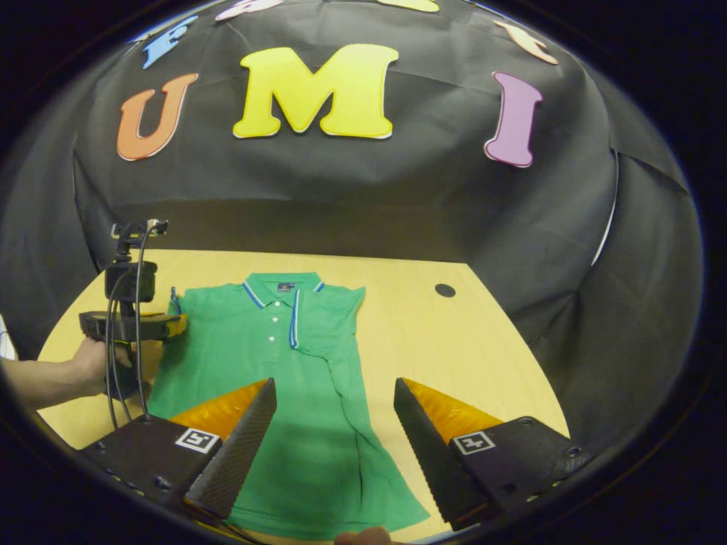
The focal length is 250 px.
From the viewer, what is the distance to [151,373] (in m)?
0.24

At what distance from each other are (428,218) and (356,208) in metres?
0.18

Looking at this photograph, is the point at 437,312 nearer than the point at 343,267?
Yes

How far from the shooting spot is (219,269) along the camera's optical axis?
0.52m

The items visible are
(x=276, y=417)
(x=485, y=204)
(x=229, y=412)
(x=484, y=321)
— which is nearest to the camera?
(x=229, y=412)

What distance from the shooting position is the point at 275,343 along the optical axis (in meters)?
0.37

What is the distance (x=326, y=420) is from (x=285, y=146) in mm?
570

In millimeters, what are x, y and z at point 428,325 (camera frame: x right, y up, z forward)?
(132, -120, 464)

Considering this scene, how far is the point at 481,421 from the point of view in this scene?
0.08m

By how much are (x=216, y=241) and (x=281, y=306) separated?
31.9 centimetres

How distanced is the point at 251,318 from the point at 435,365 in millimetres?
343

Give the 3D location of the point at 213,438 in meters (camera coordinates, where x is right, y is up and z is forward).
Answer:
(-0.054, -0.071, 0.056)

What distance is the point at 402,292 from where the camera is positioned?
55.4cm

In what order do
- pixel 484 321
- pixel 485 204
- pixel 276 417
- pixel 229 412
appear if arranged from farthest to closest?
pixel 485 204, pixel 484 321, pixel 276 417, pixel 229 412

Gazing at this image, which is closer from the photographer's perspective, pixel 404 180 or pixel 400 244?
pixel 404 180

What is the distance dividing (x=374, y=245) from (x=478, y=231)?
0.979ft

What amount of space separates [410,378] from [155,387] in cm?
41.0

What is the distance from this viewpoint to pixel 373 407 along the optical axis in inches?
11.58

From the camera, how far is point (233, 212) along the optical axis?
0.51 metres

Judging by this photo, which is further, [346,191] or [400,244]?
[400,244]

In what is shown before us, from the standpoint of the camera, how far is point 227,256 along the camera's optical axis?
58.2 cm

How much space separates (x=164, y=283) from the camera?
437mm

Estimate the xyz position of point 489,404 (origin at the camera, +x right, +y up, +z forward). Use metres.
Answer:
(0.215, -0.241, 0.302)
